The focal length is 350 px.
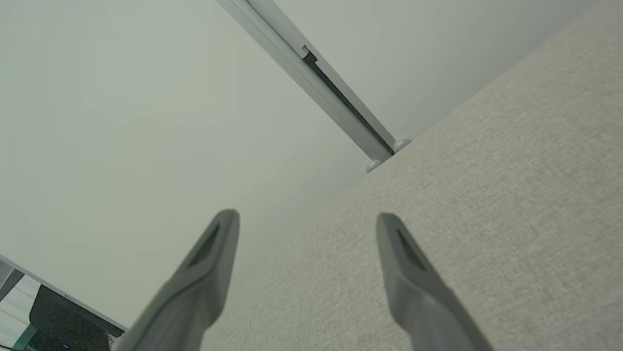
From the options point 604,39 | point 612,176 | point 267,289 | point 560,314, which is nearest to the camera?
point 560,314

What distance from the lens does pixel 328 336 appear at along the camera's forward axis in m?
0.264

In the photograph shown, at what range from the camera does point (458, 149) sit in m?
0.322

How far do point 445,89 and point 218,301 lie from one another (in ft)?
2.111

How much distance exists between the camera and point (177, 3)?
0.601 m

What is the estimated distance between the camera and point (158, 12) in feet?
2.002

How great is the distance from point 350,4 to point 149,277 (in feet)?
2.777

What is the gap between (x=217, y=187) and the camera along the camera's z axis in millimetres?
780

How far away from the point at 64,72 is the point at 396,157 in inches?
25.77

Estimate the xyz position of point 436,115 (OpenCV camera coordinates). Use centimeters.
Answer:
(23.4, -11.2, 66.5)

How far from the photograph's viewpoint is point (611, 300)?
15.1 cm

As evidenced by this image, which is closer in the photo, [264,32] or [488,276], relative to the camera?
[488,276]

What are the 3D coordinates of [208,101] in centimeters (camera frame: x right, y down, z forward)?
(-19.8, -14.1, 68.1)

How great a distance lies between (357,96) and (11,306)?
10.398 ft

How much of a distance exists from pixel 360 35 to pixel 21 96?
2.242 feet

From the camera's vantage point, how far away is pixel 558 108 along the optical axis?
0.262m

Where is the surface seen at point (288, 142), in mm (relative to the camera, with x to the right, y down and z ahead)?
(-47, -65, 713)

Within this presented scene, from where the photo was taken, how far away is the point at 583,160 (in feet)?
0.700

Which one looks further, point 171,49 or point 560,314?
point 171,49

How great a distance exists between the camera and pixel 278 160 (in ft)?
2.413

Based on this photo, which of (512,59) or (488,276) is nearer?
(488,276)

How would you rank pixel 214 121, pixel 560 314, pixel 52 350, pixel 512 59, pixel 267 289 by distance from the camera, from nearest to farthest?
1. pixel 560 314
2. pixel 267 289
3. pixel 512 59
4. pixel 214 121
5. pixel 52 350

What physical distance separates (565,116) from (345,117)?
0.452 metres
